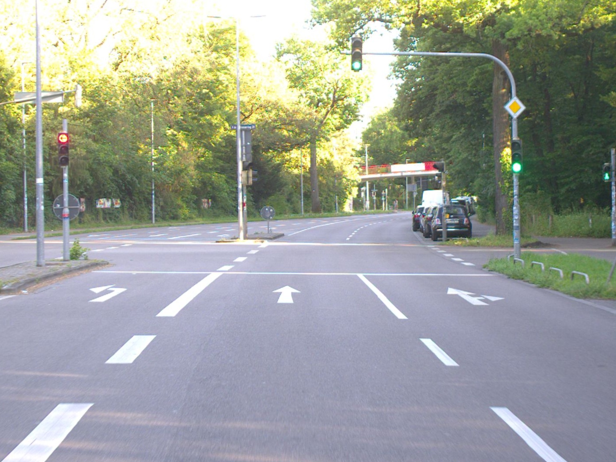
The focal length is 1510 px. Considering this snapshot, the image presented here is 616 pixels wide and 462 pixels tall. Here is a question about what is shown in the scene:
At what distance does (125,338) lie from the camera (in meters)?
17.2

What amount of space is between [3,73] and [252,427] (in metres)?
56.4

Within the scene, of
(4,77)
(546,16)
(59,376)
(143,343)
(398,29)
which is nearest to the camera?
(59,376)

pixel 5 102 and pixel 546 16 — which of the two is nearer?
pixel 546 16

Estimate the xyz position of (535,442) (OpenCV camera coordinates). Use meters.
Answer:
(1.49, 1.38, 9.95)

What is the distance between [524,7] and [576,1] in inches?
123

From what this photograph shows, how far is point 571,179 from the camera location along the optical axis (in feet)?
225

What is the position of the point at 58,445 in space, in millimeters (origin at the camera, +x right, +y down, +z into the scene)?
(-1588, 1354, 9598)

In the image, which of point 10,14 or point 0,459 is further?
point 10,14

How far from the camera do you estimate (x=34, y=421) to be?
10.7 metres

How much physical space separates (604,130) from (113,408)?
58075 mm

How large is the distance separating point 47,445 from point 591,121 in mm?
62862

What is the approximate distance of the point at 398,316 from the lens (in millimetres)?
20987

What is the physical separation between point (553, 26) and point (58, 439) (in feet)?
136

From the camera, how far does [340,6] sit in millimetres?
57849

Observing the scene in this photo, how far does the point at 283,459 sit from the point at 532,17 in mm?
43804

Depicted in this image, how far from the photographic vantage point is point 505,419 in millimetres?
10999

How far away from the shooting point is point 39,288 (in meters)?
26.4

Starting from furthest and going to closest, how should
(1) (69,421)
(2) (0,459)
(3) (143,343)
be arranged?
(3) (143,343) > (1) (69,421) > (2) (0,459)

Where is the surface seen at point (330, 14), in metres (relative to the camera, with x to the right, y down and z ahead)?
(0.80, -7.69, 54.06)

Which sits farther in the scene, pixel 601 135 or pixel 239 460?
pixel 601 135

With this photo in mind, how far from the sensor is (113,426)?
10.5 m

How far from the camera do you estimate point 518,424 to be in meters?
10.8
